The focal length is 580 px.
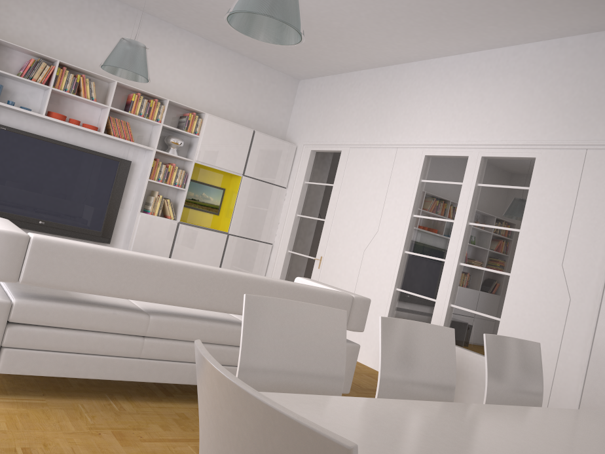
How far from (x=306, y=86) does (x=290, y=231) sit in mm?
2209

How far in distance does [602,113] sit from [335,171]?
4.78m

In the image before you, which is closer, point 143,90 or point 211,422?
point 211,422

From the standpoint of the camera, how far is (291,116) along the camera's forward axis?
872 cm

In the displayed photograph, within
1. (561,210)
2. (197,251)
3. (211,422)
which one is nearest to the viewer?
(211,422)

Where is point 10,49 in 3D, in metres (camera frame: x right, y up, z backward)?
(-3.27, 1.99, -6.46)

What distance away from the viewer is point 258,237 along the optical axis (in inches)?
323

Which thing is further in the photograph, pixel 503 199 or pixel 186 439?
pixel 503 199

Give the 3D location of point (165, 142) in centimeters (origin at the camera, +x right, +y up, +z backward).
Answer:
(-176, 109, -745)

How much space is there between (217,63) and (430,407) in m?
6.85

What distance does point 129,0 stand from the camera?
23.0 ft

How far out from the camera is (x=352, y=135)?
24.3 feet

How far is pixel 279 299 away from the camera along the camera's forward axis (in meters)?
2.17

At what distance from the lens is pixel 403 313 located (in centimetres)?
615

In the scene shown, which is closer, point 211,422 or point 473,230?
point 211,422

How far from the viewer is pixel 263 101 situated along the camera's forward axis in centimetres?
843

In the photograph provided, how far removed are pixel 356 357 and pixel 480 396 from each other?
149cm

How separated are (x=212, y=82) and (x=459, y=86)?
11.4ft

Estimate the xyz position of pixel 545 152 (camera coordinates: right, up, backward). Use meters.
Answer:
(2.15, 0.66, -5.12)

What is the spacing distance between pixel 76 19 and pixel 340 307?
5030 millimetres

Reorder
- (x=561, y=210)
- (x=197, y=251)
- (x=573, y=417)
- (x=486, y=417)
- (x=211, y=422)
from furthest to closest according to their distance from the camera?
(x=197, y=251)
(x=561, y=210)
(x=573, y=417)
(x=486, y=417)
(x=211, y=422)

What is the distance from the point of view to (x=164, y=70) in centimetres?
756

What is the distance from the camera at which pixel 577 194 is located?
15.7 ft
